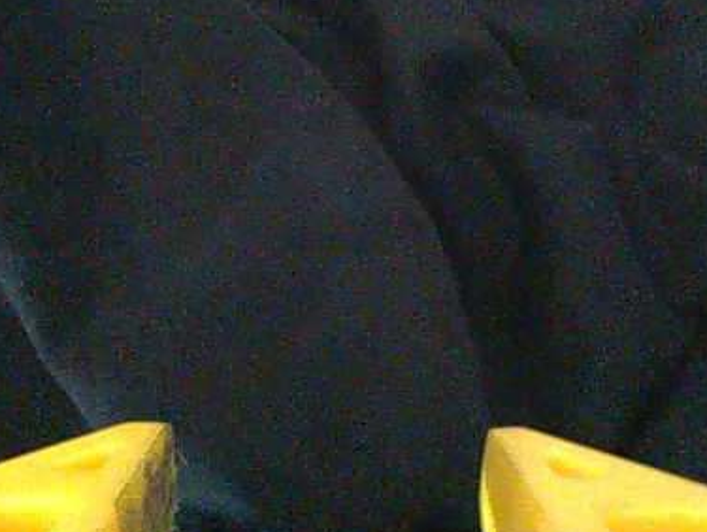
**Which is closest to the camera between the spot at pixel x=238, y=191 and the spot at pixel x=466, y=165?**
the spot at pixel x=238, y=191

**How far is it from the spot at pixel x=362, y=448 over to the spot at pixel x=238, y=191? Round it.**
6 cm

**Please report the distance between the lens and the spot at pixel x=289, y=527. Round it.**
15 cm

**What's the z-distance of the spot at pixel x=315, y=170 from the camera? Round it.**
17 cm

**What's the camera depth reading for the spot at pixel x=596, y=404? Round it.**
18 cm

